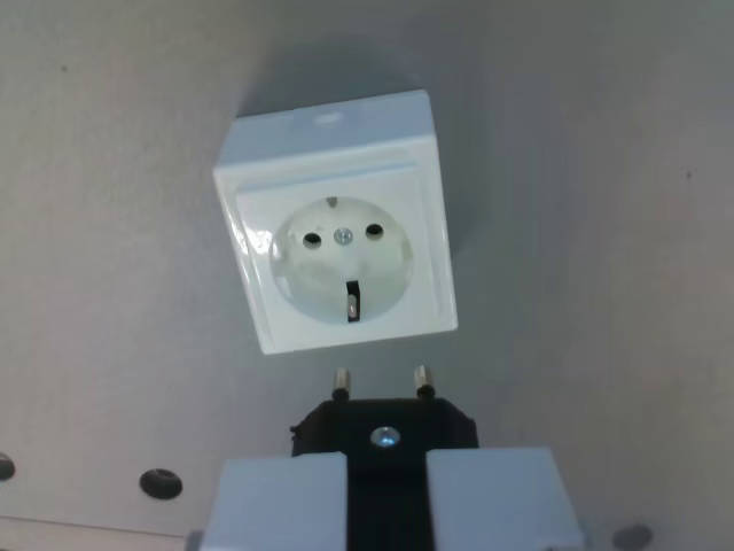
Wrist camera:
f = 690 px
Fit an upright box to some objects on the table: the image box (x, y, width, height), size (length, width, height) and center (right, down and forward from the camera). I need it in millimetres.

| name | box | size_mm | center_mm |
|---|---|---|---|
| white power socket | [214, 91, 244, 263] | [60, 58, 52] | [-7, -18, 214] |

